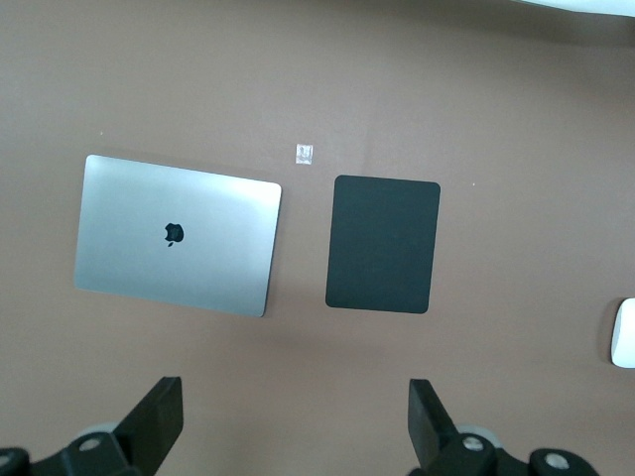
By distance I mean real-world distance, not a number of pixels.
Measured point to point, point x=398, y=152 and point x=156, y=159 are thirty-seven centimetres apart.
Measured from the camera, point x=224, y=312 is sixty-one centimetres away.
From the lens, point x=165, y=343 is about sixty-two centimetres away.
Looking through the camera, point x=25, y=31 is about fifty-eight centimetres away.
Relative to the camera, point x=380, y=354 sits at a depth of sixty-two centimetres.
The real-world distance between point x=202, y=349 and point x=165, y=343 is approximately six centimetres.
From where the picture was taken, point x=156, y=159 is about fifty-nine centimetres away.
